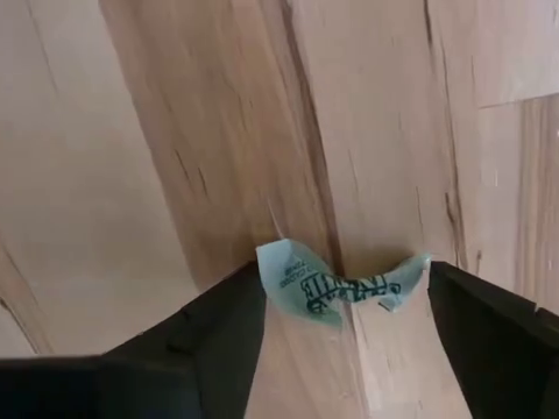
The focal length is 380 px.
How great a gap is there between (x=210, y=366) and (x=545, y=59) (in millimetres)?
109

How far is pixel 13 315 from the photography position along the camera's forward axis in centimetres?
11.5

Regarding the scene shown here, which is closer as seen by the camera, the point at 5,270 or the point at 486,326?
the point at 486,326

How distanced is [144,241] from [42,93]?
4.3 cm

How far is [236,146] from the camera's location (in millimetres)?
100

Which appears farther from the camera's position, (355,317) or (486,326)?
(355,317)

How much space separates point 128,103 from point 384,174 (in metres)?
0.068

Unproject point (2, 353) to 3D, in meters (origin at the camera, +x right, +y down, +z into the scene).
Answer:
(-0.082, 0.043, 0.119)

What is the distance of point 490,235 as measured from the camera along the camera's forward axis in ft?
0.355

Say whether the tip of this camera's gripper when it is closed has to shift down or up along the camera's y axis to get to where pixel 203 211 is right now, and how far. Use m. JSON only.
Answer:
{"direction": "up", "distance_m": 0.019}

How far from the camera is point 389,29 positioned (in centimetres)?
9.1

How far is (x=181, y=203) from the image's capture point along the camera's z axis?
0.104 metres

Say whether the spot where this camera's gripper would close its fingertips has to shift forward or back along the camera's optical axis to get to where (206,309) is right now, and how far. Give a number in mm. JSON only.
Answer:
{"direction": "back", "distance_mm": 32}

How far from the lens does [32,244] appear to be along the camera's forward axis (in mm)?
108

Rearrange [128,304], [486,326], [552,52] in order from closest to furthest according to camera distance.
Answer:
[486,326] → [552,52] → [128,304]

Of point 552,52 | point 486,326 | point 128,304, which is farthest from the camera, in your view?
point 128,304

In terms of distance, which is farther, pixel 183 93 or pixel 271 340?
pixel 271 340

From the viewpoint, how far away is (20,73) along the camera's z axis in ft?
0.310

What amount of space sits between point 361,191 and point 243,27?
0.168 feet

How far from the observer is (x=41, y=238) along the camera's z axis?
0.108 meters

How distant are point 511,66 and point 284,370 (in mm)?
112

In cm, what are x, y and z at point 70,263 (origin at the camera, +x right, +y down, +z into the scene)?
(-5.8, 1.5, 11.0)

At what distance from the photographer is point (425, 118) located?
3.83 inches

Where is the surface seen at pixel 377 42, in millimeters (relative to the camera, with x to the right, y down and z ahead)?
(25, -42, 92)

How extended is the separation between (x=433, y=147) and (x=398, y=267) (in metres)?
0.037

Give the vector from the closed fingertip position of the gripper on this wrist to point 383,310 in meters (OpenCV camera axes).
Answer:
(0.011, 0.013, 0.008)

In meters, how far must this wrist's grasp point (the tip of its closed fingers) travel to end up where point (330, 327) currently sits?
0.022
